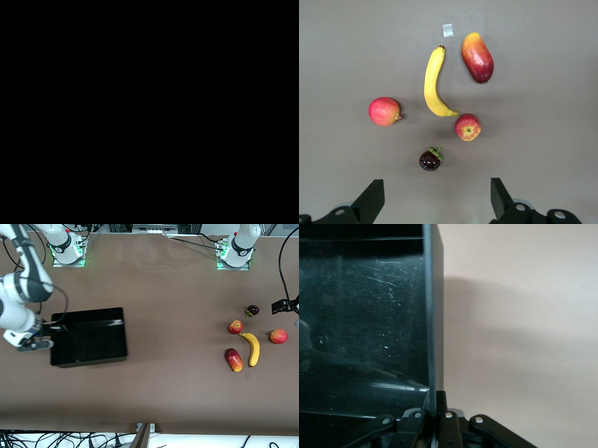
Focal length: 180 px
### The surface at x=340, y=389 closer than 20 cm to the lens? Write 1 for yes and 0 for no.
0

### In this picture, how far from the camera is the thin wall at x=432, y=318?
10.9 cm or so.

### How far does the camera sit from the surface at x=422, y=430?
The surface at x=422, y=430 sits about 10.6 cm away.

